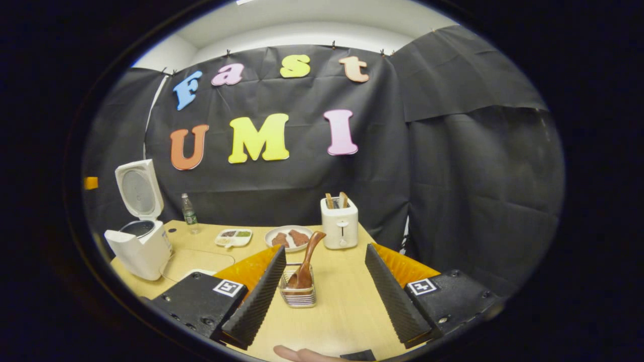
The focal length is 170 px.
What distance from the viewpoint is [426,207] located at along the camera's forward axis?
774 millimetres

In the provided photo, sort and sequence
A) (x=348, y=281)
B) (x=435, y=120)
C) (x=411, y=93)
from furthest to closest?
(x=411, y=93) > (x=435, y=120) > (x=348, y=281)

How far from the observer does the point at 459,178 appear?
0.567 meters

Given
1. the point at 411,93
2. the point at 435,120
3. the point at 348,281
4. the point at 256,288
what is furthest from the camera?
the point at 411,93

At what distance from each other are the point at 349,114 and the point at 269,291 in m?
0.973

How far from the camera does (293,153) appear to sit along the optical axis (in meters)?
0.860

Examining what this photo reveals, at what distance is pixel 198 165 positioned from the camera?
29.33 inches

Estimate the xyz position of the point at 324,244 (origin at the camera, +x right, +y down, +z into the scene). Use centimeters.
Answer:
(0.7, 26.8, 55.7)

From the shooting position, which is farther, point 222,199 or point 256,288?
point 222,199

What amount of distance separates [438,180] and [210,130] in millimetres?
1333

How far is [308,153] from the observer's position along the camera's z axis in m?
0.867

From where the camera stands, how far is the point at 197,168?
0.742 meters

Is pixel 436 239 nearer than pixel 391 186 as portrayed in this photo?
Yes

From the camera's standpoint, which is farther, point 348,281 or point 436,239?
point 436,239

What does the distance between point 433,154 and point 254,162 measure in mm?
986

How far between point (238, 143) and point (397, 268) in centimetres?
94.7

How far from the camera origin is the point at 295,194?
865mm

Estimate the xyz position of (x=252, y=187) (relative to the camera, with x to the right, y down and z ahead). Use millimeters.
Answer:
(-378, 38, 828)

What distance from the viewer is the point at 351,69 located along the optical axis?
0.869 m

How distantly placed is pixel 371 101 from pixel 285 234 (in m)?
0.977

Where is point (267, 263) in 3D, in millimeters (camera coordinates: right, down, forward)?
(-44, 74, 108)

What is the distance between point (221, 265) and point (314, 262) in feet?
1.037

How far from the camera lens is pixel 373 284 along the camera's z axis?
0.317m
